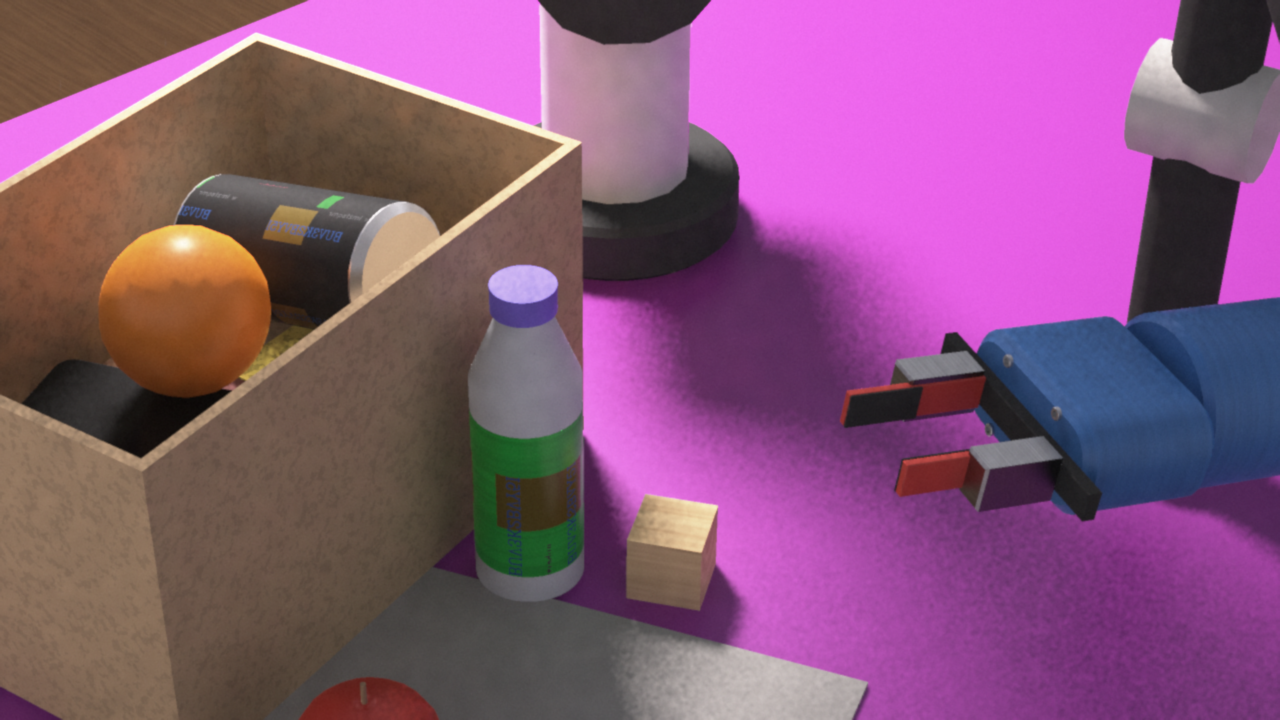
Need depth of the spot at (7, 370) from the camera. Answer in millimetres.
1088 millimetres.
I wonder if the spot at (1035, 583) is further away from the camera than the spot at (203, 612).
Yes.
Looking at this photo, what's the depth of the bottle at pixel (526, 443) (millimetres)?
1022 millimetres.
